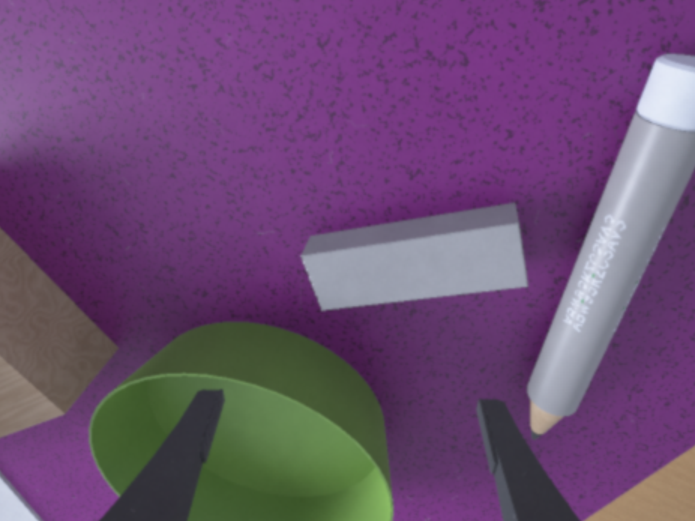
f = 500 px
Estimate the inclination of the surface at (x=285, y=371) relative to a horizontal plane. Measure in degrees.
78
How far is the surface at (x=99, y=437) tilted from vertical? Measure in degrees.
13
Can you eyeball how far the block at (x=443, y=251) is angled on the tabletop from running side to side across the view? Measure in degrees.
17
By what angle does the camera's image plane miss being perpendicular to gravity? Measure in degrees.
36
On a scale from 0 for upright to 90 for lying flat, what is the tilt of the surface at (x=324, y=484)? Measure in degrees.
90
